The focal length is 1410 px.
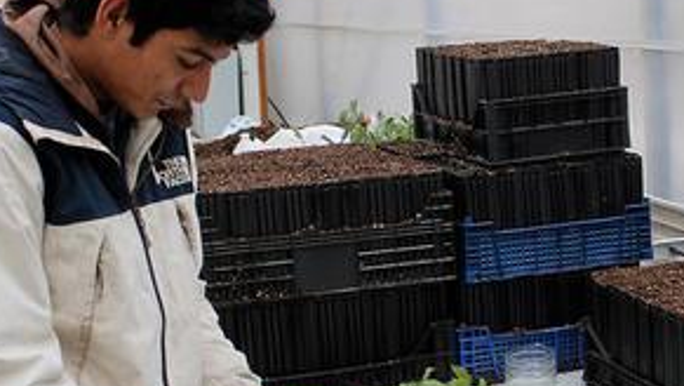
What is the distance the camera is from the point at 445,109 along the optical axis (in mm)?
3218

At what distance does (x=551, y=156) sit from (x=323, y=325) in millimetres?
599

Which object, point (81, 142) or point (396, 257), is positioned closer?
point (81, 142)

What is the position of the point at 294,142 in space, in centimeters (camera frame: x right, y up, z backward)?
(-17, 18, -502)

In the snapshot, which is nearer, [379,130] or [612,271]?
[612,271]

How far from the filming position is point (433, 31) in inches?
290

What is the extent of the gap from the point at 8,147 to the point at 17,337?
0.20 m

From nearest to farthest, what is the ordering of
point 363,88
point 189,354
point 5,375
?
1. point 5,375
2. point 189,354
3. point 363,88

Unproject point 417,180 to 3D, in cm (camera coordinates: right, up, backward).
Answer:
(15, 3, -281)

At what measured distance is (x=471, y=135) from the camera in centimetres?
303

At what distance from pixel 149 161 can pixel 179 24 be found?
259 millimetres

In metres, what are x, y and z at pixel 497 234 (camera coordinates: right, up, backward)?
(0.31, -0.08, -2.82)

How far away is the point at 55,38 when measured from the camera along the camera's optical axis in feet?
5.31

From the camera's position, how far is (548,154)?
2.92m

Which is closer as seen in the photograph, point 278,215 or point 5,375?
point 5,375

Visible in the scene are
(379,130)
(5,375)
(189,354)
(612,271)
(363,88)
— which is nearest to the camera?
(5,375)

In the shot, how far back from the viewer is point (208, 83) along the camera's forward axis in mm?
1662

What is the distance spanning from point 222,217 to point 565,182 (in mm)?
707

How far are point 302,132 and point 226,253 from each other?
2.53 metres

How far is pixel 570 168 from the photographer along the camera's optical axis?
2.88 m

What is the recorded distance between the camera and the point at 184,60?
1.58 meters

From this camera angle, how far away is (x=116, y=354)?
1.62 m

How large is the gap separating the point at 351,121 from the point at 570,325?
12.2 ft
